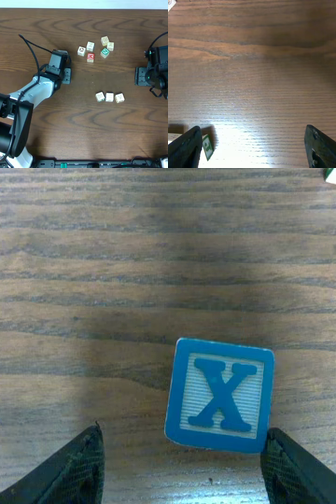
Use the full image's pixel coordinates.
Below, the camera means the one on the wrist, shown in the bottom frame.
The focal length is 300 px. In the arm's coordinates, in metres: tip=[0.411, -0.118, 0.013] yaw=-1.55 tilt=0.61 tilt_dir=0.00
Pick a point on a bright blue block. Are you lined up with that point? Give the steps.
Bright blue block: at (220, 395)
Where the gripper would land if it went straight down: (180, 443)
Gap right in the picture ≈ 0.011 m
Gap up in the picture ≈ 0.015 m
Picture right, in the arm's axes = (cos(yaw), sin(yaw)) = (cos(-1.55), sin(-1.55)) = (0.021, -1.000)
Picture up, in the arm's axes = (-sin(yaw), cos(yaw)) = (1.000, 0.021)
Move = gap right × picture right + gap up × picture up = 0.011 × (0.021, -1.000) + 0.015 × (1.000, 0.021) = (0.015, -0.011) m
Goal = tip + move = (0.411, -0.118) + (0.015, -0.011) = (0.426, -0.129) m
Length of the move = √(0.015² + (-0.011)²) = 0.019 m
Lined up (within 0.02 m)? 0.019 < 0.02, so yes
